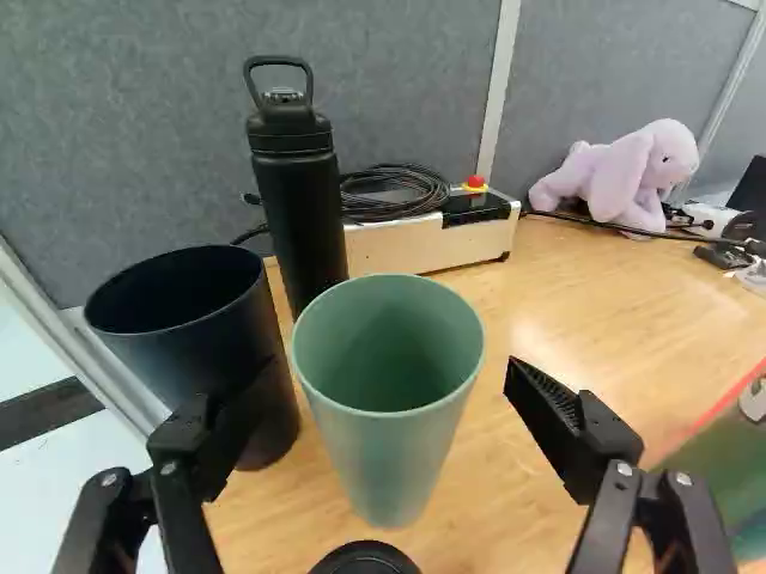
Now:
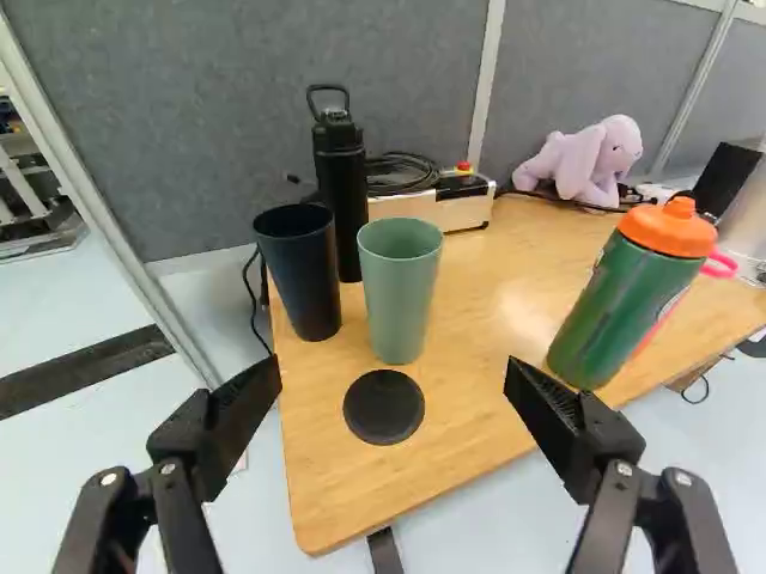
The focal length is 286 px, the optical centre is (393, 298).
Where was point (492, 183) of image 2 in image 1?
[516, 205]
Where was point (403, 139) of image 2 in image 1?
[398, 149]
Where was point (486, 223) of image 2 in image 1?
[506, 253]
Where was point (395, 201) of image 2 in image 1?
[387, 229]
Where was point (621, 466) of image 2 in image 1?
on the gripper
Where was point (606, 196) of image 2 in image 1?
[651, 218]
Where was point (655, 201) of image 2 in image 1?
[710, 225]
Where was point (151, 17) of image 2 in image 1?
out of view
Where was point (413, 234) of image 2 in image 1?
[416, 303]
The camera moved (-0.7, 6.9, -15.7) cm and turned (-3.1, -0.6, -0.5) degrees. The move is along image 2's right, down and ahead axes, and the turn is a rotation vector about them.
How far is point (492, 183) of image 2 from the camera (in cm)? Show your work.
In image 1: (516, 205)
Lens distortion: small
With the camera's turn undone = (516, 205) rotated by (3.1, 0.6, 0.5) degrees = (523, 188)
Disparity in x = 523 - 492 = 31 px
Pixels from centre = 523 - 393 = 130 px
Depth = (focal length * move right - pixels from centre * move ahead) / disparity = (286 * (-0.7) - 130 * (-15.7)) / 31 = (-200.2 - (-2041)) / 31 = 1840.8 / 31 = 59.4 cm
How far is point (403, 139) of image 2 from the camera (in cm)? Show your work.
In image 1: (398, 149)
Lens distortion: small
With the camera's turn undone = (398, 149) rotated by (3.1, 0.6, 0.5) degrees = (403, 129)
Disparity in y = 129 - 139 = -10 px
Pixels from centre = 129 - 298 = -169 px
Depth = (focal length * move down - pixels from centre * move ahead) / disparity = (286 * 6.9 - (-169) * (-15.7)) / (-10) = (1973.4 - 2653.3) / (-10) = -679.9 / (-10) = 68.0 cm
